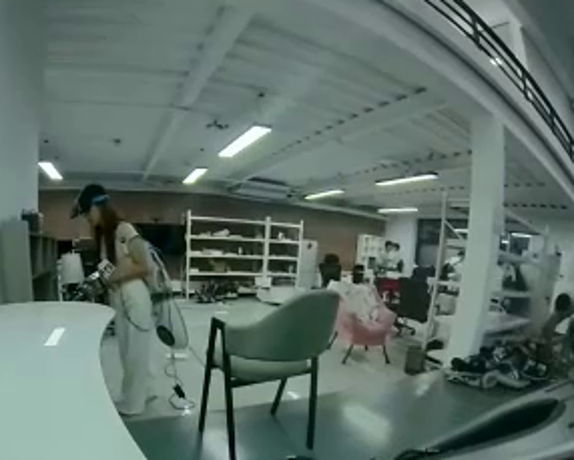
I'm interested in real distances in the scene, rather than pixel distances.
straight-line distance the spot at (49,450) to the spot at (63,448): 0.01 m.
farther from viewpoint the spot at (370,374) vs the spot at (49,450): The spot at (370,374).
depth reading for the spot at (277,117): 4.14 m.
the spot at (63,448) distance from viewpoint: 0.15 m.
the spot at (133,368) depth: 1.69 m.
the spot at (277,117) distance from the spot at (133,368): 3.52 m.
the spot at (275,145) depth (from camera): 5.16 m.
the spot at (215,280) depth value: 5.33 m.
